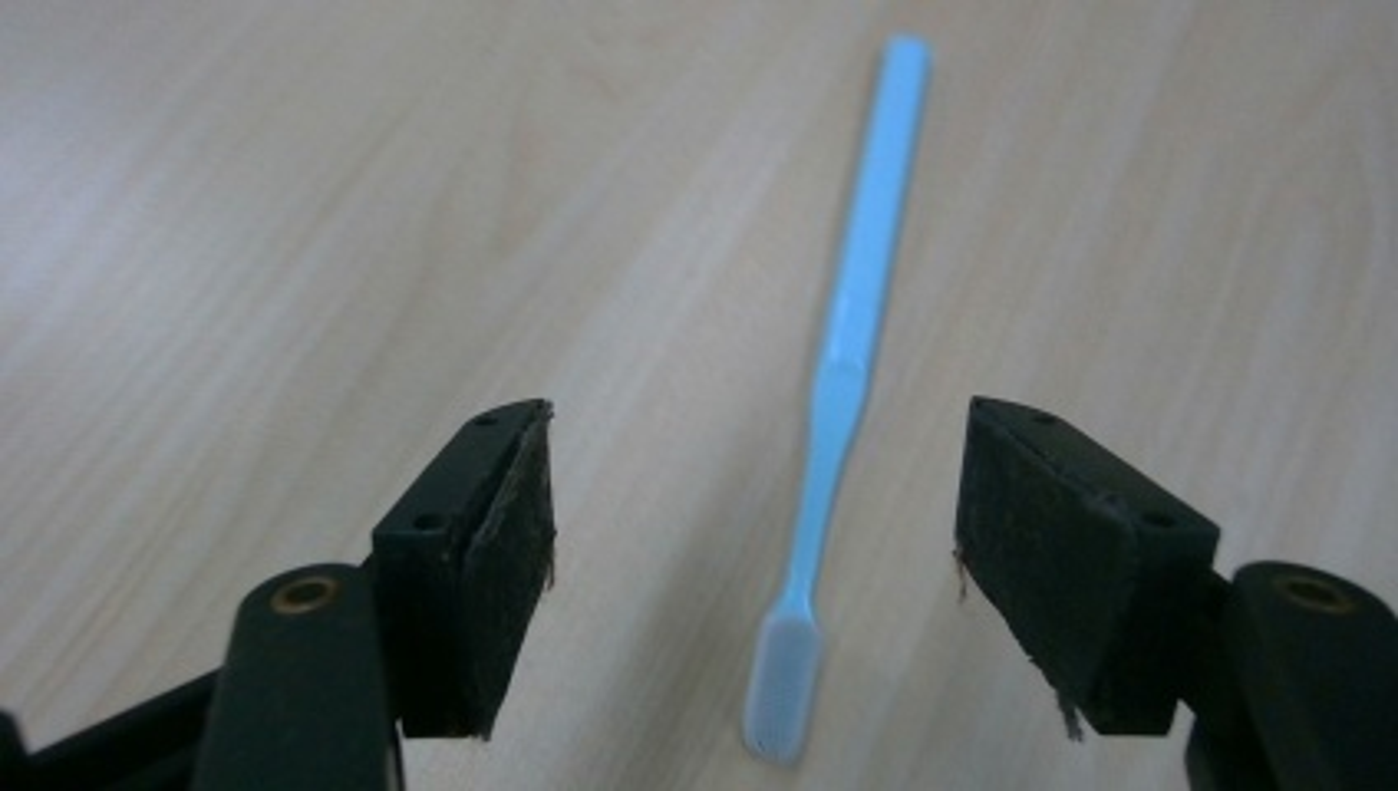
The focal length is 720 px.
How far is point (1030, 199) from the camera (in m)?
0.18
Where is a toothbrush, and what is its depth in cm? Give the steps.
Location: (842, 360)
Endpoints: (812, 395), (863, 404)
Apparent size = sqrt((863 - 812)**2 + (404 - 395)**2) = 52 px
Real size ~ 1.2 cm
Distance from the camera = focal length * real size / apparent size = 720 * 1.2 / 52 = 16.6 cm
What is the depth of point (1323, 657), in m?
0.06
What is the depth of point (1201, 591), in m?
0.07
